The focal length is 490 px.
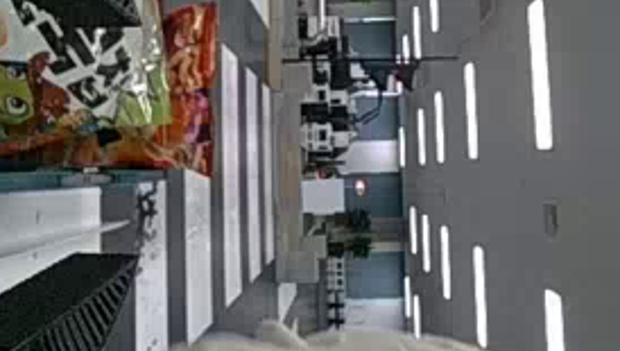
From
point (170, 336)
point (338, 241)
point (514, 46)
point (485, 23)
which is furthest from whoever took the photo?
point (338, 241)

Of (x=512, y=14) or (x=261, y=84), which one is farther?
(x=261, y=84)

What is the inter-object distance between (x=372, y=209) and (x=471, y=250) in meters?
5.798

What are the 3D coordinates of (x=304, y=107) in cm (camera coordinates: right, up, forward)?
(-11.0, 131.1, 933.5)

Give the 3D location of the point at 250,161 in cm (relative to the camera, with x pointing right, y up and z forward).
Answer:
(-63.0, 15.1, 516.3)

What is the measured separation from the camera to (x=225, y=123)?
4223mm

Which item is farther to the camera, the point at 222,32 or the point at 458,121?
the point at 458,121

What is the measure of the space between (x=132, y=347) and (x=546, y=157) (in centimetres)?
342.3

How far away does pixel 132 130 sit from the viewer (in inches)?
17.73

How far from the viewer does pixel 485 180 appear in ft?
19.713

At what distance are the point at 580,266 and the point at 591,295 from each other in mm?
218

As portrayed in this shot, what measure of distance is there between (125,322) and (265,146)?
3.865 m

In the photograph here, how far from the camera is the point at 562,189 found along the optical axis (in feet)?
12.415

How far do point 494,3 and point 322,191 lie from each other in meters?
4.696

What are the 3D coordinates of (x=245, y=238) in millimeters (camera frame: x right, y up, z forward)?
(-632, -613, 4869)

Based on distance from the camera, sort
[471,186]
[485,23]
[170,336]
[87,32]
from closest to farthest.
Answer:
[87,32]
[170,336]
[485,23]
[471,186]

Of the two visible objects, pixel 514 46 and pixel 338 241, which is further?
pixel 338 241

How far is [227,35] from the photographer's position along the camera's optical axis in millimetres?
4324

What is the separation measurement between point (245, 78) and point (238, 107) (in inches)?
18.61

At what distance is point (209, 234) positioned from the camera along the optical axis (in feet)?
12.128

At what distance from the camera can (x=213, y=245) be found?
3.826 m

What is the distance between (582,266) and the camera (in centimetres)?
351.7

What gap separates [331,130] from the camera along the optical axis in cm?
943.2
